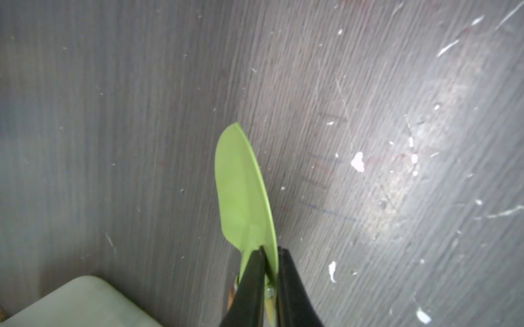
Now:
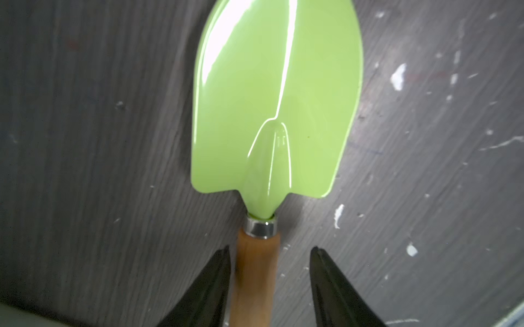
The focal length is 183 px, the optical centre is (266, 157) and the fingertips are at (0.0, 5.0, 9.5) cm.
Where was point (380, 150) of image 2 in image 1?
[357, 218]
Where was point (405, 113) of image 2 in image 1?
[373, 188]
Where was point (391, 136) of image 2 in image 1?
[364, 207]
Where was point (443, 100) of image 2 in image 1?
[409, 176]
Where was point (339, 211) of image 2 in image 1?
[332, 267]
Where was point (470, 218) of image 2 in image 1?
[492, 292]
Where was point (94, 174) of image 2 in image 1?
[171, 229]
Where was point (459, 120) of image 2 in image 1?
[435, 192]
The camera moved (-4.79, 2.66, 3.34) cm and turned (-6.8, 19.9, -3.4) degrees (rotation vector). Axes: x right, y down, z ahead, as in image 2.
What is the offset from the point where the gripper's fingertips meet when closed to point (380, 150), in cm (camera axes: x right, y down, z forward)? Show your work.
In image 1: (357, 218)
Lens distortion: small
Corrected for the turn = (357, 218) rotated by (6.8, -19.9, 3.4) degrees = (283, 193)
Disparity in x = 283 - 380 = -97 px
Pixels from centre = 283 - 266 = 17 px
Depth = (focal length * move right - pixels from centre * move ahead) / disparity = (183 * (-4.79) - 17 * 3.34) / (-97) = (-876.57 - 56.78) / (-97) = -933.35 / (-97) = 9.6 cm
Right of the camera = (x - centre x) * depth / focal length = (380 - 266) * 9.6 / 183 = 6.0 cm
Down from the camera = (y - centre y) * depth / focal length = (150 - 157) * 9.6 / 183 = -0.4 cm
Offset = (right, down, depth) - fingertips = (6.0, -0.4, 9.6) - (0.0, 5.0, 9.5) = (6.0, -5.4, 0.1) cm
Between the fingers? no
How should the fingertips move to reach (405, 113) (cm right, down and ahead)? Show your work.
In image 1: (373, 188)
Lens distortion: small
Corrected for the turn = (373, 188) rotated by (6.8, -19.9, 3.4) degrees = (298, 167)
Disparity in x = 298 - 405 = -107 px
Pixels from centre = 298 - 266 = 32 px
Depth = (focal length * move right - pixels from centre * move ahead) / disparity = (183 * (-4.79) - 32 * 3.34) / (-107) = (-876.57 - 106.88) / (-107) = -983.45 / (-107) = 9.2 cm
Right of the camera = (x - centre x) * depth / focal length = (405 - 266) * 9.2 / 183 = 7.0 cm
Down from the camera = (y - centre y) * depth / focal length = (113 - 157) * 9.2 / 183 = -2.2 cm
Offset = (right, down, depth) - fingertips = (7.0, -2.2, 9.2) - (0.0, 5.0, 9.5) = (7.0, -7.2, -0.3) cm
Between the fingers? no
